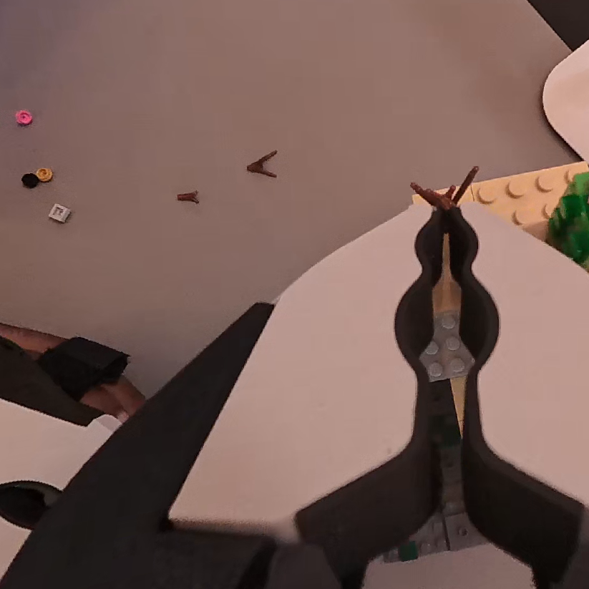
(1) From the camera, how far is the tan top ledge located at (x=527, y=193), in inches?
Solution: approximately 5.6 inches
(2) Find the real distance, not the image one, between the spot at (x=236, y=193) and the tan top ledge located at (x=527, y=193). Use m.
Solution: approximately 0.226 metres
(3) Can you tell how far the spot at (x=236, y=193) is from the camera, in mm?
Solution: approximately 346 millimetres
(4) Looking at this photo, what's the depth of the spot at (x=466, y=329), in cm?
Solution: approximately 10.2 centimetres
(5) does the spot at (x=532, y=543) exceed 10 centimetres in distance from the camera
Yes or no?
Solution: no
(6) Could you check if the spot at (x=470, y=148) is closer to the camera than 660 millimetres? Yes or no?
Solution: yes
